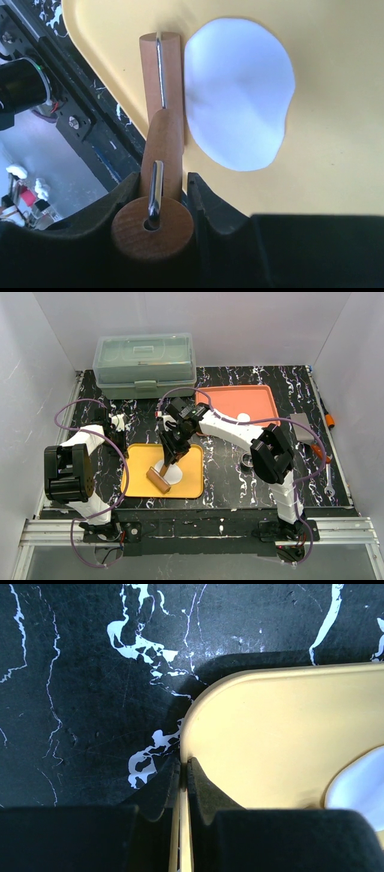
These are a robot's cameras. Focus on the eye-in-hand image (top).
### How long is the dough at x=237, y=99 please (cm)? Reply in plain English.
Lengthwise, the dough at x=237, y=99 comes in at around 11.8 centimeters.

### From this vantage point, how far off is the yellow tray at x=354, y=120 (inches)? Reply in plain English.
Looking through the camera, the yellow tray at x=354, y=120 is about 6.0 inches away.

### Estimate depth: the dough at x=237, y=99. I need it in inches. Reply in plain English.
Along the camera's viewing axis, the dough at x=237, y=99 is 7.4 inches out.

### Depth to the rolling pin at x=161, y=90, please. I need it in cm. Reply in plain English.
The rolling pin at x=161, y=90 is at a depth of 20.1 centimeters.

